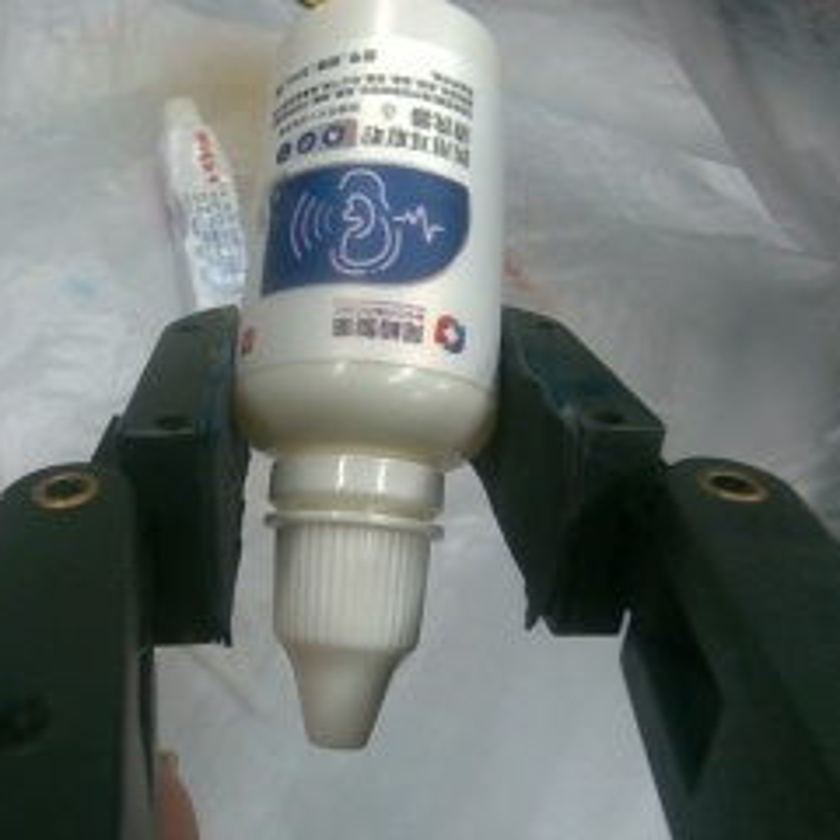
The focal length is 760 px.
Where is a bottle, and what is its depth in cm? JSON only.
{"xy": [372, 264], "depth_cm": 8.6}
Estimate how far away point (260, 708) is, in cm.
18.1
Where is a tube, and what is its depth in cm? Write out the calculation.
Location: (201, 218)
Edges: (170, 208), (235, 195)
Span in the image = √((235 − 170)² + (208 − 195)²) = 66 px
Actual span ≈ 2.2 cm
Distance from the camera = focal length × actual span / span in the image = 760 × 2.2 / 66 = 25.3 cm
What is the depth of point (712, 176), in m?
0.329
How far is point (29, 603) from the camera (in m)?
0.059
